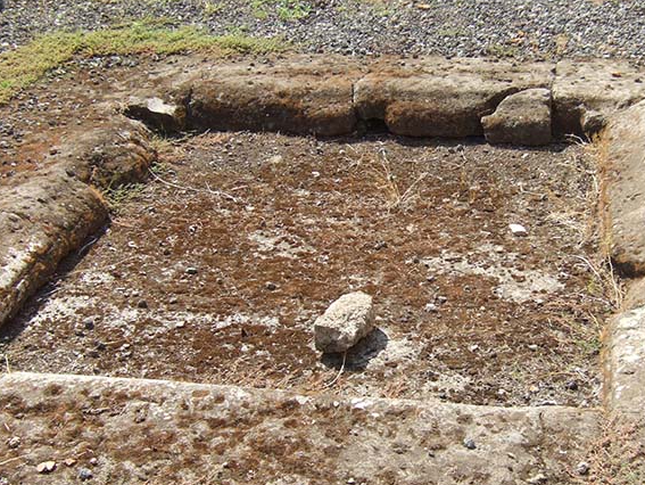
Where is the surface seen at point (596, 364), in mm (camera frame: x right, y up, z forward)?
(1317, -586, 4524)

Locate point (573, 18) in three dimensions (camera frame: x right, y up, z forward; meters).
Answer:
(2.03, 1.81, 7.76)

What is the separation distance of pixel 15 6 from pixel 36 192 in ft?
11.8

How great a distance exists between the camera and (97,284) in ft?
18.0

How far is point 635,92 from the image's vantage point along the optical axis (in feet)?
21.2

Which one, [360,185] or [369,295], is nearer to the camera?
[369,295]

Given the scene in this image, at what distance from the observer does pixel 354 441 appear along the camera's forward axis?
3.81m

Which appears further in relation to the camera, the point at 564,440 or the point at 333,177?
the point at 333,177

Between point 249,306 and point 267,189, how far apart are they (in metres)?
1.32

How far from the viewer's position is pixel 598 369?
449 cm

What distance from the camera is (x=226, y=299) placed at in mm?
5251

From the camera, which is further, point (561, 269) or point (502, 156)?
point (502, 156)

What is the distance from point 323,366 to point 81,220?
6.46 feet

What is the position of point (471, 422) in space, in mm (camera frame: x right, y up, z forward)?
(602, -729, 3833)

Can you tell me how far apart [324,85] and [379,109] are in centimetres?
43

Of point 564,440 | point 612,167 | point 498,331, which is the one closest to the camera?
point 564,440

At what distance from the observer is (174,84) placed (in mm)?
7189

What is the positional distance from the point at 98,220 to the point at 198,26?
272cm

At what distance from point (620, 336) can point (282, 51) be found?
4074 millimetres

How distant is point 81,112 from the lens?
686cm

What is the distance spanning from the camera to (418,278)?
17.5 ft

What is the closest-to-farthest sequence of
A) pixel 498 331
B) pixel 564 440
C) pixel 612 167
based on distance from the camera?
1. pixel 564 440
2. pixel 498 331
3. pixel 612 167

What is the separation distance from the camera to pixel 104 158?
6320mm
